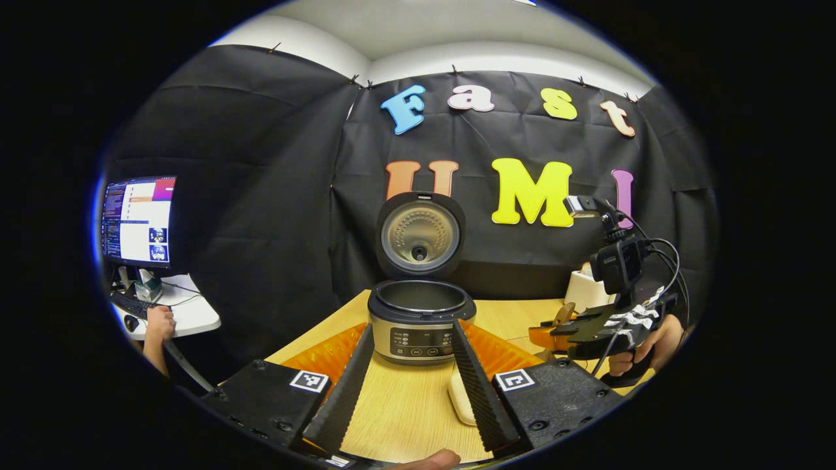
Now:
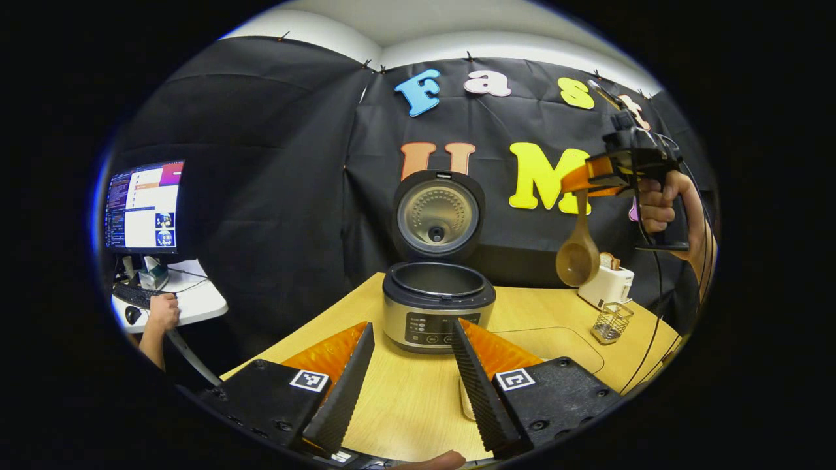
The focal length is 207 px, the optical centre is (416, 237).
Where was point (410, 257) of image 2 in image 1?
[395, 275]
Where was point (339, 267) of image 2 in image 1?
[328, 285]
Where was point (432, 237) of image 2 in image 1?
[415, 257]
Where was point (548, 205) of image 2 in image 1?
[531, 219]
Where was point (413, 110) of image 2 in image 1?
[398, 128]
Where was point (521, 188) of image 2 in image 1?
[503, 204]
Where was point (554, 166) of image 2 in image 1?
[535, 180]
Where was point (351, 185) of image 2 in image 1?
[338, 204]
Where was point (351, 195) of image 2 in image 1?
[338, 213]
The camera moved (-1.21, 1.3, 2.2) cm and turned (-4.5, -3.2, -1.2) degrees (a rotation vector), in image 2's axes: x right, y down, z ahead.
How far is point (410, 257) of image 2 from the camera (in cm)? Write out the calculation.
In image 1: (395, 275)
Lens distortion: small
Corrected for the turn = (395, 275) rotated by (4.5, 3.2, 1.2) degrees = (406, 258)
Shift in x = 406 - 410 = -4 px, too small to triangulate
Depth by eye ~ 49.6 cm
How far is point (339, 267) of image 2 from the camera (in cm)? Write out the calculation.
In image 1: (328, 285)
Lens distortion: too large to triangulate
Depth by eye ~ 91.1 cm
